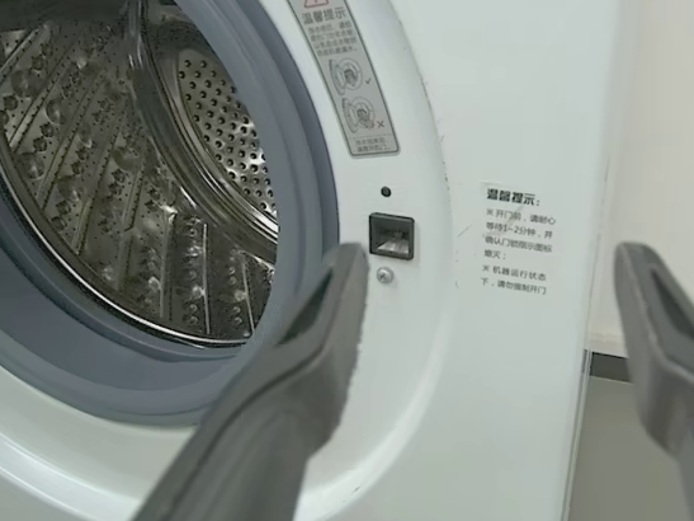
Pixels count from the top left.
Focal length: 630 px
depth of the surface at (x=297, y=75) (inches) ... 11.7
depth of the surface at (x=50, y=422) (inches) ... 20.0
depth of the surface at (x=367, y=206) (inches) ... 12.2
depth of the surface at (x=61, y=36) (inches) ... 23.8
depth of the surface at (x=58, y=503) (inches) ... 20.2
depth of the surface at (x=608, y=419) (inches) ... 33.8
